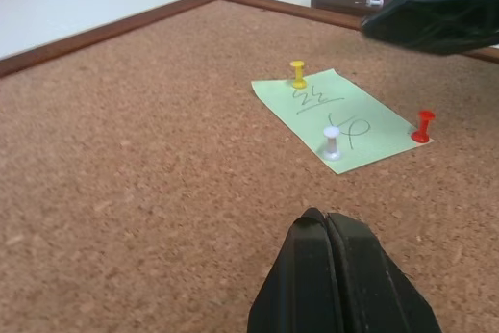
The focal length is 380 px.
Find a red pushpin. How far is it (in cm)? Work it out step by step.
Location: (422, 124)
Edges: (418, 142), (429, 111)
Apparent size = √((429 - 418)² + (142 - 111)²) = 33 px
Real size ≈ 1.3 cm
Depth = focal length × real size / apparent size = 380 × 1.3 / 33 = 15.0 cm
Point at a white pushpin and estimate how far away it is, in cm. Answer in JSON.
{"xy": [330, 141], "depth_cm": 14.4}
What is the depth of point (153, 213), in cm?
12.2
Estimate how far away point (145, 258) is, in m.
0.11
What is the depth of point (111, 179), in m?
0.13
